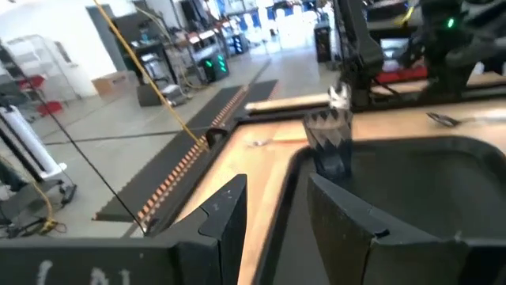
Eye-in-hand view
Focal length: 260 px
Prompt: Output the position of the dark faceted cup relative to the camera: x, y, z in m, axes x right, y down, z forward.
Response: (0.152, 0.030, 0.478)

